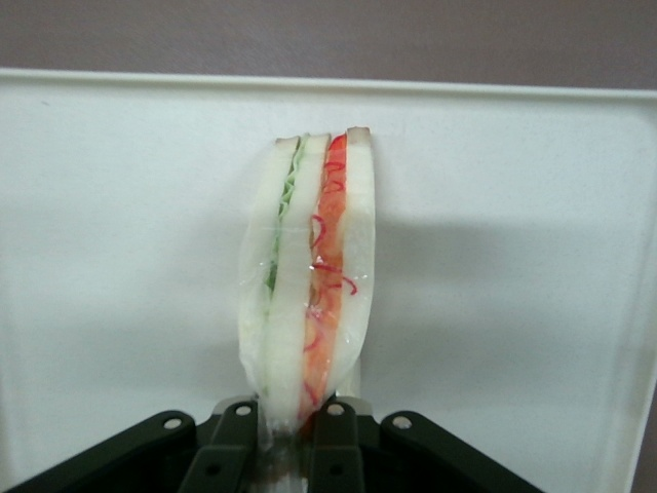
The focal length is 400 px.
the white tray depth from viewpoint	8.4 inches
